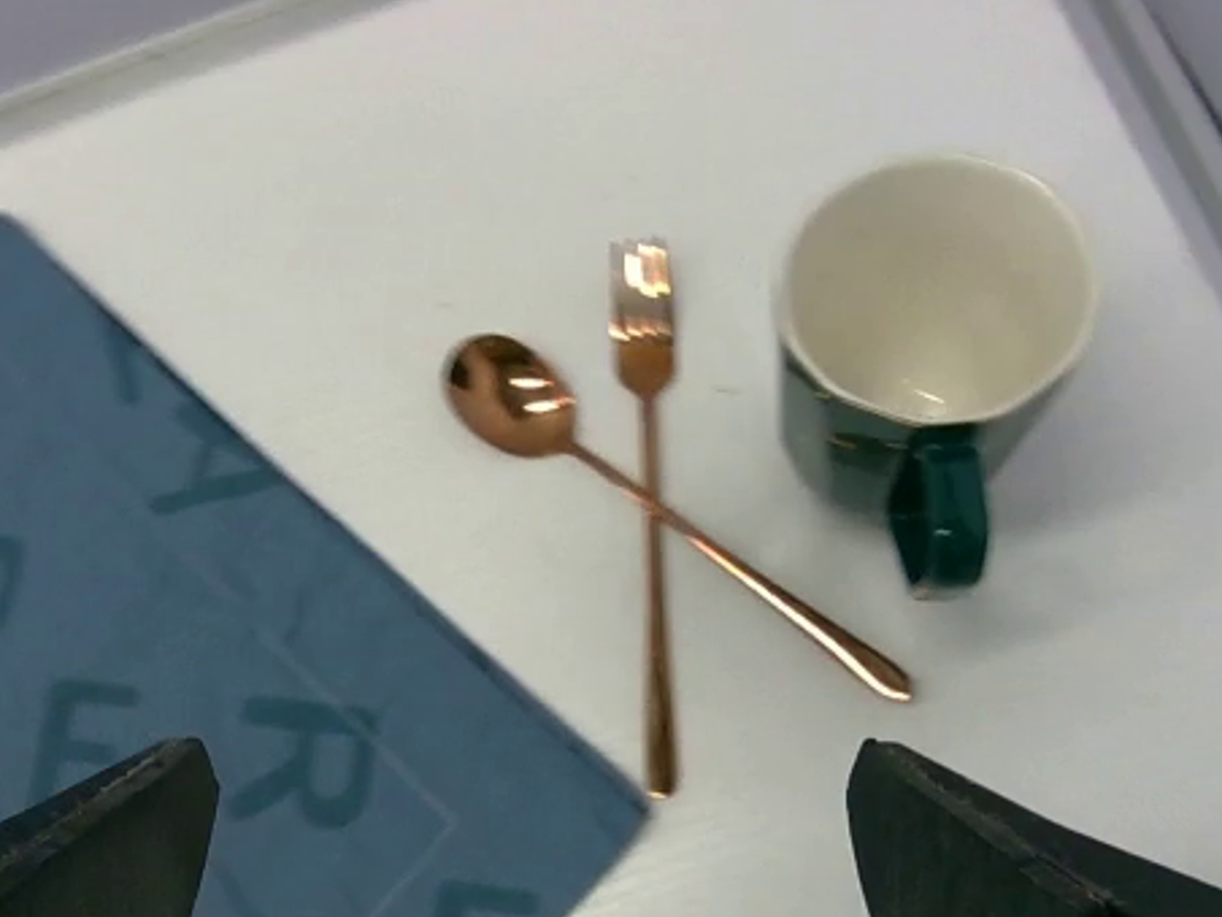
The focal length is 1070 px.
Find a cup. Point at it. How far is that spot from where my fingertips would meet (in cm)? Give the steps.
Where the fingertips would meet: at (523, 762), depth ~ 14.9 cm
Cup: at (939, 293), depth ~ 29.1 cm
Forward = object depth - fingertip depth = 29.1 - 14.9 = 14.2 cm
Right of the fingertips ~ 11.5 cm
Down from the fingertips ~ -10.9 cm
Total distance = sqrt(forward**2 + right**2 + down**2) = sqrt(14.2**2 + 11.5**2 + (-10.9)**2) = 21.3 cm
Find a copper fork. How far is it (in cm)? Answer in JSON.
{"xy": [644, 325], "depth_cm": 41.2}
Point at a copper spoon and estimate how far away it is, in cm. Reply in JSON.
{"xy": [512, 398], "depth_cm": 40.0}
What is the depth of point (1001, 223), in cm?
28.9
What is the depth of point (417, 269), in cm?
44.5
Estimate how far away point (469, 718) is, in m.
0.386
